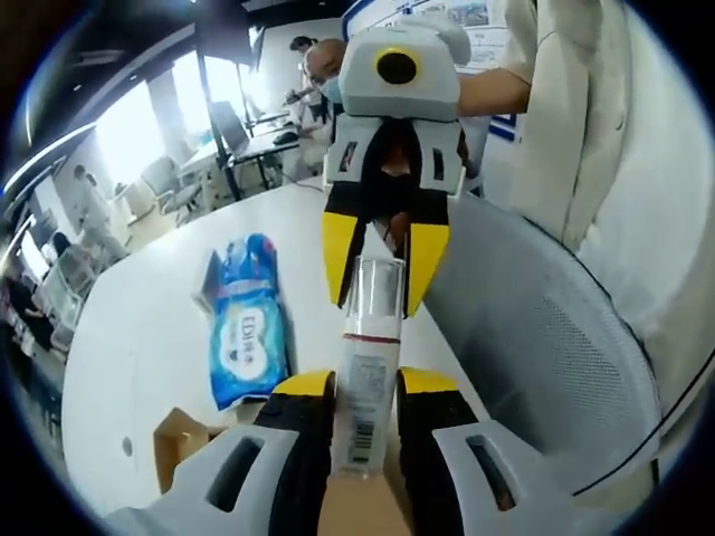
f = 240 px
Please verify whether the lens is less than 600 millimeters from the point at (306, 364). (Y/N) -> Y
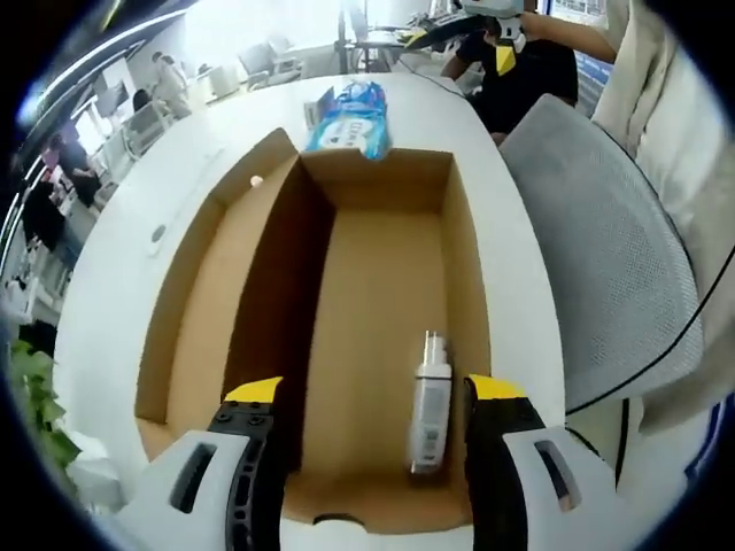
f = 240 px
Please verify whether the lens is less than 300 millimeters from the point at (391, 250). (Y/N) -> Y
